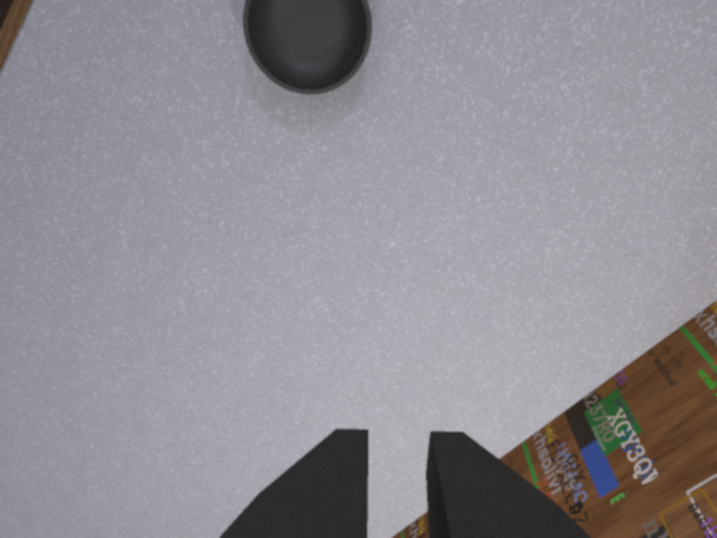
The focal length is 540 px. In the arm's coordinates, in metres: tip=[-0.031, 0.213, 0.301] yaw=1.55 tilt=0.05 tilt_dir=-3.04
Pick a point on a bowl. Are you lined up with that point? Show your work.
Bowl: at (308, 42)
Spot straight below the gripper: (385, 129)
Gap right in the image ≈ -0.052 m
Gap up in the image ≈ 0.058 m
Image right, in the arm's axes = (cos(yaw), sin(yaw)) = (cos(1.55), sin(1.55)) = (0.021, 1.000)
Image up, in the arm's axes = (-sin(yaw), cos(yaw)) = (-1.000, 0.021)
Move = gap right × image right + gap up × image up = -0.052 × (0.021, 1.000) + 0.058 × (-1.000, 0.021) = (-0.059, -0.051) m
Goal = tip + move = (-0.031, 0.213) + (-0.059, -0.051) = (-0.090, 0.162) m
Distance to move = √((-0.059)² + (-0.051)²) = 0.078 m
Lined up (within 0.02 m)? 0.078 ≥ 0.02, so no
